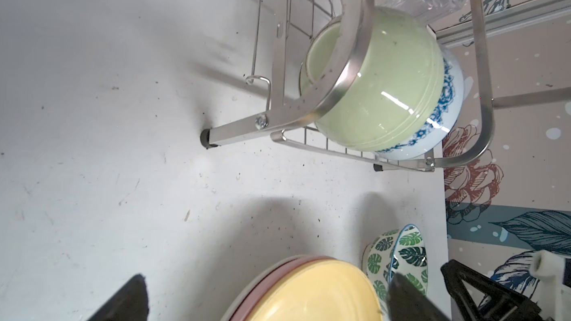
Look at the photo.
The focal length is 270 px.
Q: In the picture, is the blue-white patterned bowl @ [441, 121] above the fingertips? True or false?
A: True.
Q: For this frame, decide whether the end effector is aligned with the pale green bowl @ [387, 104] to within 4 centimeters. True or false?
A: False.
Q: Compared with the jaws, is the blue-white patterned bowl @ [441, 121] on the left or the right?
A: Right.
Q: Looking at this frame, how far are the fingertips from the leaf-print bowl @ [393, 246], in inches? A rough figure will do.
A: 12 inches.
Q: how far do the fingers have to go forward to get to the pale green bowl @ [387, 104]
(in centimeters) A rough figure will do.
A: 11 centimeters.
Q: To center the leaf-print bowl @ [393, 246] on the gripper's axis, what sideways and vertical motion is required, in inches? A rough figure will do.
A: 6 inches right and 7 inches down.
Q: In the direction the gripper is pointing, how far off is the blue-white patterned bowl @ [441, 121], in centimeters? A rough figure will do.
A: 15 centimeters.
